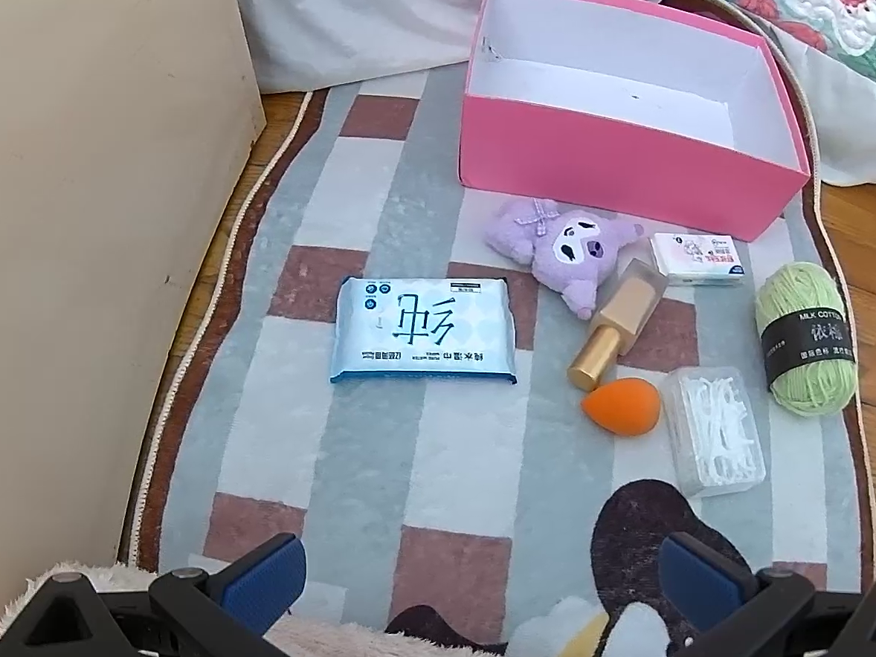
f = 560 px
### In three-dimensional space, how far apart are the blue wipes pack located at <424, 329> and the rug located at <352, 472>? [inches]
4.1 in

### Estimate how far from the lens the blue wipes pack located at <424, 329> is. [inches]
14.0 in

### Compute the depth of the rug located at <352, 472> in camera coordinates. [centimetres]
32.2 cm

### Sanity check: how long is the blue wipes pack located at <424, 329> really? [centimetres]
11.7 cm

